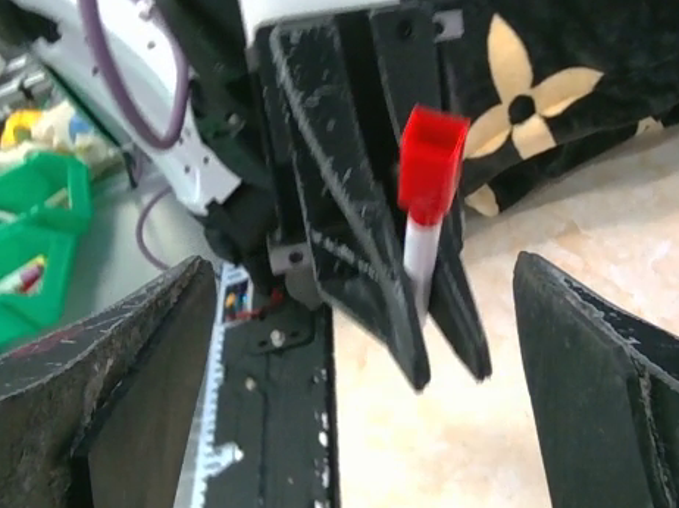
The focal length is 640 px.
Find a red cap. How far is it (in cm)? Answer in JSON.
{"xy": [435, 131], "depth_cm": 14.0}
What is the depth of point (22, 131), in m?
0.967
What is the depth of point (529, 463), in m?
0.470
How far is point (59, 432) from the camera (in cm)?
7.4
